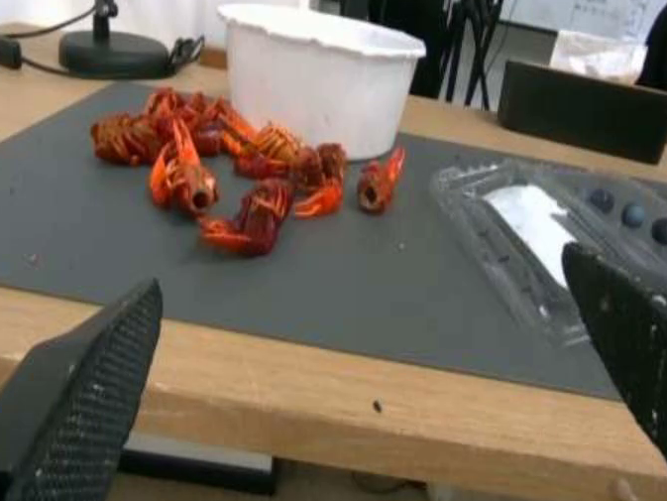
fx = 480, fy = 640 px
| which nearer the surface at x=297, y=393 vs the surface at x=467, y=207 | surface at x=297, y=393 |
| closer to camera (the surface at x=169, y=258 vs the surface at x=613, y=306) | surface at x=613, y=306 |
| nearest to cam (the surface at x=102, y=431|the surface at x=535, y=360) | surface at x=102, y=431 |
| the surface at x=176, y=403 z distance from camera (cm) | 22 |
